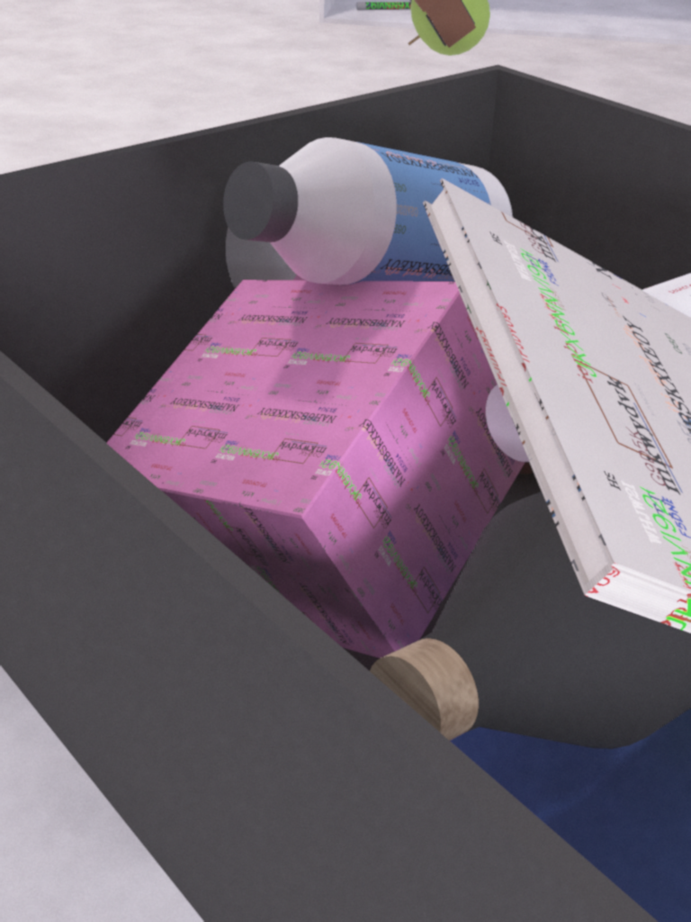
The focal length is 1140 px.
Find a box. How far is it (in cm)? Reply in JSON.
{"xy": [333, 447], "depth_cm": 40.9}
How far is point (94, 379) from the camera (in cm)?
58.7
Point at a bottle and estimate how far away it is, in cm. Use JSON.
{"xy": [352, 211], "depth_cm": 45.0}
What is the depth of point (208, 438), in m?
0.449
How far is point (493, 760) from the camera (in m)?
0.438
